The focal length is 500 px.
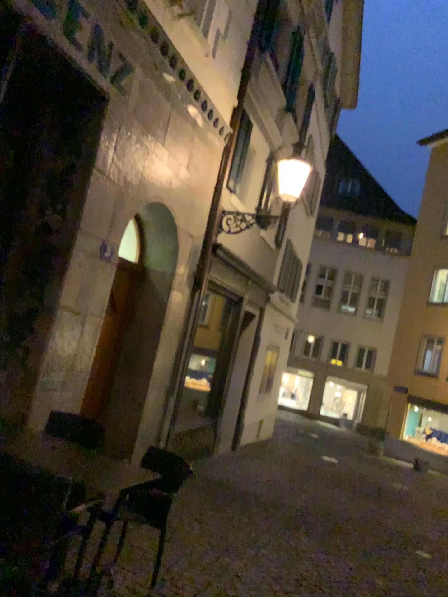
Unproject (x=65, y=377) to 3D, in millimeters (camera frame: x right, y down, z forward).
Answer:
(-1408, 765, 4449)

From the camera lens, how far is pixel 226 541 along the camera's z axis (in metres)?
4.30

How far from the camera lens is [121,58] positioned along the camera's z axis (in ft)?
14.5

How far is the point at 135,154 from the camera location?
4898 mm

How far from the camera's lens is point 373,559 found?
4387 mm

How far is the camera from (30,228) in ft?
14.1

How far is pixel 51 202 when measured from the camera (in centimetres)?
428

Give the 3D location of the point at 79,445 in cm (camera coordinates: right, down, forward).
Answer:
(-106, 113, 368)

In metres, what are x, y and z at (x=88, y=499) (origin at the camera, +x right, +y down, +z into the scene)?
(-0.76, 1.18, 2.83)

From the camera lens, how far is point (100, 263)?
465cm

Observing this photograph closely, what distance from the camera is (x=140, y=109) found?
4.82 metres

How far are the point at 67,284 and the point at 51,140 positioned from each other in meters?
1.30

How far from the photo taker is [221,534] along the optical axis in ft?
14.7

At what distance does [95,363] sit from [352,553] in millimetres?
2931
